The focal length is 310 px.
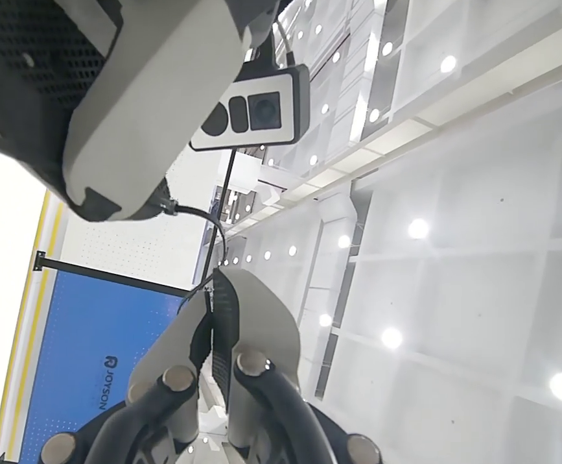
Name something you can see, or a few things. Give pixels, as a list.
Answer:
- thin black strand (222,232)

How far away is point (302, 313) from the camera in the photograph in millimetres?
4158

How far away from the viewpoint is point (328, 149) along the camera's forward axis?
3904 mm

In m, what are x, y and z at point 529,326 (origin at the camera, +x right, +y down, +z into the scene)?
(1.664, 0.628, 2.297)

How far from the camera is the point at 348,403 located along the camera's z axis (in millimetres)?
3331

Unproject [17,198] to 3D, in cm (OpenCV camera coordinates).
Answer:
(-38.6, -5.4, 41.8)

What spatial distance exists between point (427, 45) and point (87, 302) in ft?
11.982

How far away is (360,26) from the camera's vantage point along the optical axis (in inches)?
146.77

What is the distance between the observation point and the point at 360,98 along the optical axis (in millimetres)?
3605

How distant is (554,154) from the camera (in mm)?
2461

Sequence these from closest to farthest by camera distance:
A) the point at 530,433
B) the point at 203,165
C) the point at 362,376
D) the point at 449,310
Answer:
the point at 203,165 < the point at 530,433 < the point at 449,310 < the point at 362,376

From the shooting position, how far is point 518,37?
2482 millimetres

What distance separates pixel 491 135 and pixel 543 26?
0.772 m

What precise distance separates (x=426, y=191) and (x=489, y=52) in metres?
1.122

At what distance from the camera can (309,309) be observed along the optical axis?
4107mm

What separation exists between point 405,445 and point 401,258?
165.7 cm

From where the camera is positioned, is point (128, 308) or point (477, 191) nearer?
point (128, 308)

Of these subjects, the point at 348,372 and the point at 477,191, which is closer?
the point at 477,191
